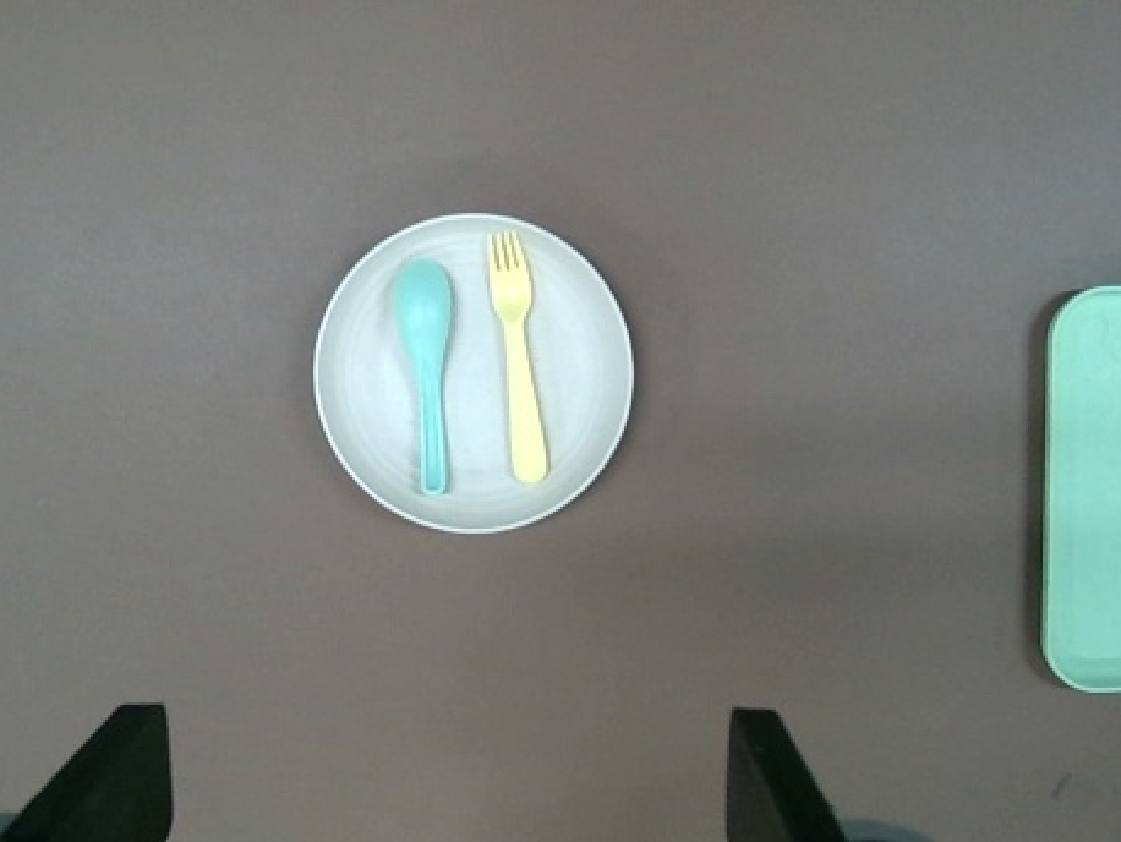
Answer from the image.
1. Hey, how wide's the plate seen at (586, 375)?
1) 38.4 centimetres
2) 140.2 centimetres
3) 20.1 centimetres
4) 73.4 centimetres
3
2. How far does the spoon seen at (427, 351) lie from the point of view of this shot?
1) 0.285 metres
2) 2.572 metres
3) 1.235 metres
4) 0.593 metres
4
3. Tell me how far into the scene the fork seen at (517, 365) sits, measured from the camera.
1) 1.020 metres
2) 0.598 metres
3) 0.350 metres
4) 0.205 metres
2
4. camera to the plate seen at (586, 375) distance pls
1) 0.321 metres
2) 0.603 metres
2
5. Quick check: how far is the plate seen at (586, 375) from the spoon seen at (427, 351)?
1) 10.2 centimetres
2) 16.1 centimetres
1
